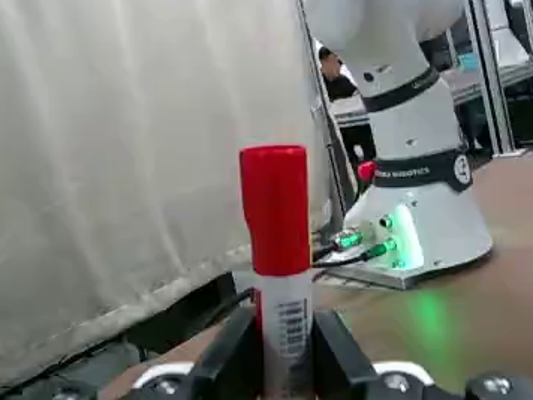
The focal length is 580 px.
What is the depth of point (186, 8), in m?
1.50
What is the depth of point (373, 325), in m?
0.62
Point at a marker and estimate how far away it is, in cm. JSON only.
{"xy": [273, 173], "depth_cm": 13.4}
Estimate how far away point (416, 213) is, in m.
0.71
